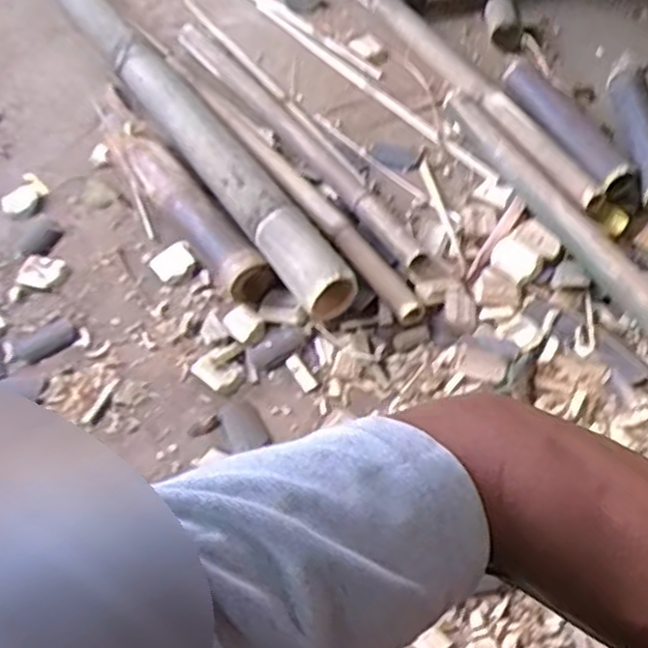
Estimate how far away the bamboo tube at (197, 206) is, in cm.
103.5
